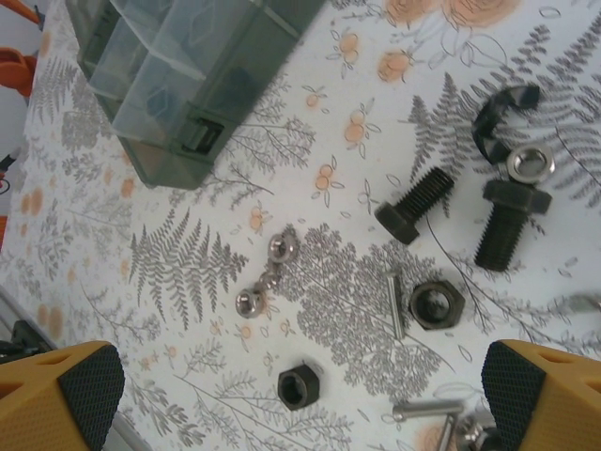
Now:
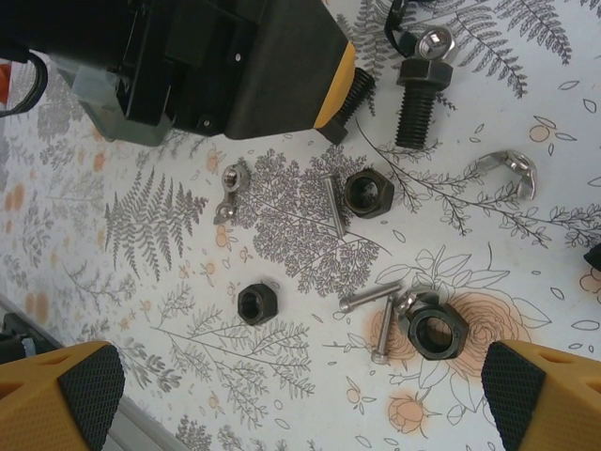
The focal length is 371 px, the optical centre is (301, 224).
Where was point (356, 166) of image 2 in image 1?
[422, 267]
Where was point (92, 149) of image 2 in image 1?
[121, 172]
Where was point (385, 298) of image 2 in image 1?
[444, 416]
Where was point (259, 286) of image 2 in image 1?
[302, 369]
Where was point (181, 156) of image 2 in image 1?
[221, 205]
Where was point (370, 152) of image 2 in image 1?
[440, 256]
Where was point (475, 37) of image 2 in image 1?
[577, 160]
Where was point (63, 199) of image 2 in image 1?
[85, 217]
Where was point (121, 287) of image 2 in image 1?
[144, 326]
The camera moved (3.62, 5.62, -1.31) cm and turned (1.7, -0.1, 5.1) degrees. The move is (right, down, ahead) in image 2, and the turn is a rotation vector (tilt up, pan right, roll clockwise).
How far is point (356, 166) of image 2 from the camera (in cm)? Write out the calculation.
Same point in image 1: (422, 267)
Lens distortion: small
With the camera's turn undone = (422, 267) rotated by (-1.7, 0.1, -5.1) degrees = (427, 267)
Disparity in y = 267 - 166 = 101 px
Pixels from centre = 267 - 224 = 43 px
Depth = (focal length * move down - pixels from centre * move ahead) / disparity = (371 * 5.62 - 43 * (-1.31)) / 101 = (2085.02 - (-56.33)) / 101 = 2141.35 / 101 = 21.2 cm
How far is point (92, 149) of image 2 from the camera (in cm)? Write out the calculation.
Same point in image 1: (121, 172)
Lens distortion: small
With the camera's turn undone = (121, 172) rotated by (-1.7, 0.1, -5.1) degrees = (119, 199)
Disparity in y = 199 - 149 = 50 px
Pixels from centre = 199 - 224 = -25 px
Depth = (focal length * move down - pixels from centre * move ahead) / disparity = (371 * 5.62 - (-25) * (-1.31)) / 50 = (2085.02 - 32.75) / 50 = 2052.27 / 50 = 41.0 cm
